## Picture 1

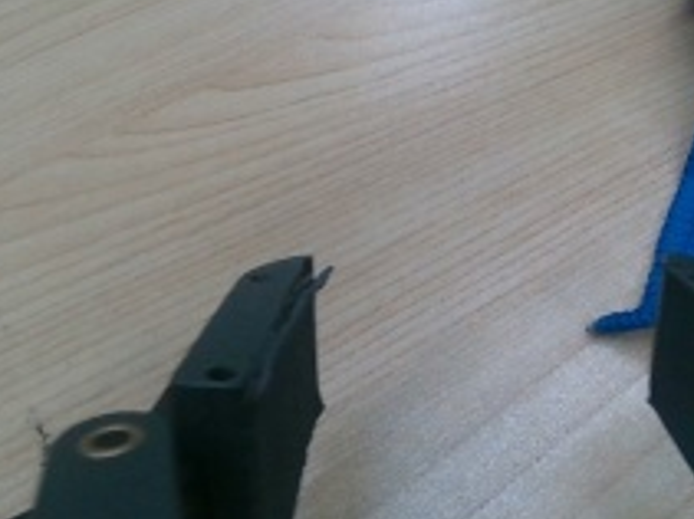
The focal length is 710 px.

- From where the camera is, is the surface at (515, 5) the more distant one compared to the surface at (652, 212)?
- Yes.
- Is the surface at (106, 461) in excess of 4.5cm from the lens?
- Yes.
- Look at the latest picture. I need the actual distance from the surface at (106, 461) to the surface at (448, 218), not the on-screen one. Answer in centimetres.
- 9.5cm.
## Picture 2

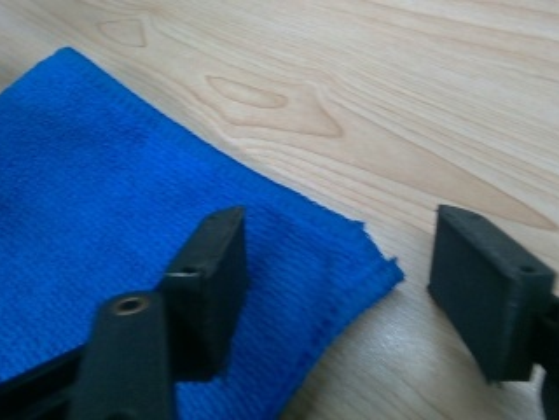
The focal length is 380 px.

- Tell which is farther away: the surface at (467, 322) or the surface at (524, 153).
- The surface at (524, 153).
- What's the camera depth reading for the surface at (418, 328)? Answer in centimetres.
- 10.0cm.
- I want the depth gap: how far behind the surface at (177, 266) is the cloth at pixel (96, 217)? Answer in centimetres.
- 4.0cm.
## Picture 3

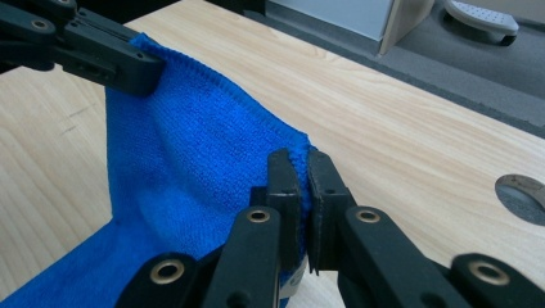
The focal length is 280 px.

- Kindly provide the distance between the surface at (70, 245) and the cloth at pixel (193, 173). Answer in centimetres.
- 15.7cm.
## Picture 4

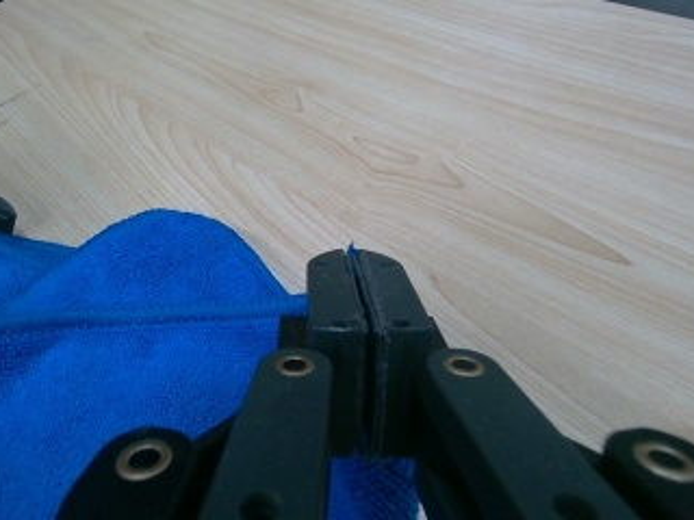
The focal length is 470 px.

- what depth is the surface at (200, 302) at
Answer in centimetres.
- 17.8cm.
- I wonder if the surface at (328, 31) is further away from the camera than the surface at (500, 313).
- Yes.
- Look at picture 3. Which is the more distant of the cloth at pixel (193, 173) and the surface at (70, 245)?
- The surface at (70, 245).
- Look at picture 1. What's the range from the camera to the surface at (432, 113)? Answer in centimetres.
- 16.2cm.
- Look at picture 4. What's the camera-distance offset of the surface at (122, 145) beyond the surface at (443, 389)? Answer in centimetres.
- 18.1cm.
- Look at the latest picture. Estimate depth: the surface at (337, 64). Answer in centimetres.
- 28.2cm.
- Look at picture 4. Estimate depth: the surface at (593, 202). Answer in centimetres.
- 20.8cm.
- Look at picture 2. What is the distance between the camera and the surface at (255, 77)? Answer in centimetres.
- 14.9cm.
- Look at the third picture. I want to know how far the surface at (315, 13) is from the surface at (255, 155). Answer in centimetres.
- 165.2cm.
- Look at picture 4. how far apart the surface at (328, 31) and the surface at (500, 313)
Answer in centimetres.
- 22.1cm.
